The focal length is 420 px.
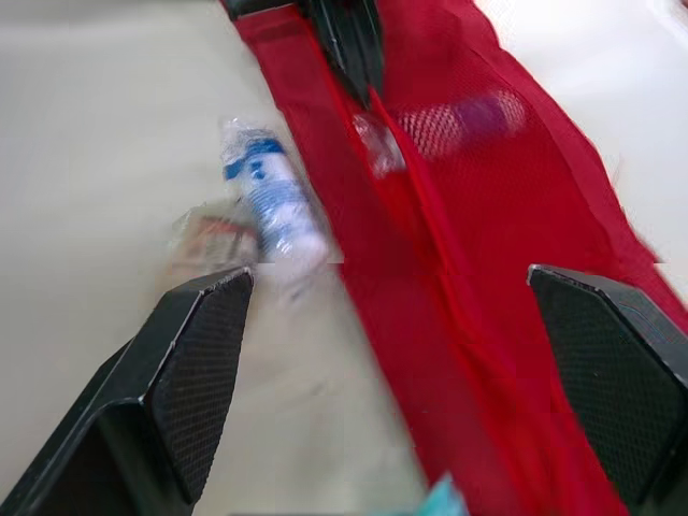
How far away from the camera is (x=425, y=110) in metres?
0.246

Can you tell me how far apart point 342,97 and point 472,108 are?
0.081m

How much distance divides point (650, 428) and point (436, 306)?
13.6 cm

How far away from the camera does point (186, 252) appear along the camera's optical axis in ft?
0.638

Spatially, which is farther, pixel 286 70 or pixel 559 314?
pixel 286 70

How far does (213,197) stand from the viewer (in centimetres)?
21.3

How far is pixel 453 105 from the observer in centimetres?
25.3

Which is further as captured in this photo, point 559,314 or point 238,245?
point 238,245

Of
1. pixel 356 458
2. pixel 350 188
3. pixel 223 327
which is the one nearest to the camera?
pixel 223 327

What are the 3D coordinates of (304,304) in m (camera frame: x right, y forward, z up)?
(-0.020, 0.196, -0.024)

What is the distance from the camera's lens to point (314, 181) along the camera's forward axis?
22.1 centimetres

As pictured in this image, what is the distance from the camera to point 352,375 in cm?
18.4

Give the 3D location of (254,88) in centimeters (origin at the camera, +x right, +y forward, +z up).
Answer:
(-5.5, 24.8, 9.7)

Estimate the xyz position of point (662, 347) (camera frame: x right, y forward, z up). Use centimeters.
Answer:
(4.6, 6.0, -1.4)

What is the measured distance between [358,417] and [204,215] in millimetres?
120

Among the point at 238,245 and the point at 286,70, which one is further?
the point at 286,70

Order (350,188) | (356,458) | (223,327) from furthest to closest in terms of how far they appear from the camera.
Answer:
(350,188) > (356,458) > (223,327)

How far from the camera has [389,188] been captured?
22.0 cm

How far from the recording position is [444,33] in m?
0.282

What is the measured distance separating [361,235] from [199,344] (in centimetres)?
14.4

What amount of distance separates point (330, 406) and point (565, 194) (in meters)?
0.180

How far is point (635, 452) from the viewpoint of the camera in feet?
0.208

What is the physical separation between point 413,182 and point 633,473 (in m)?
0.171
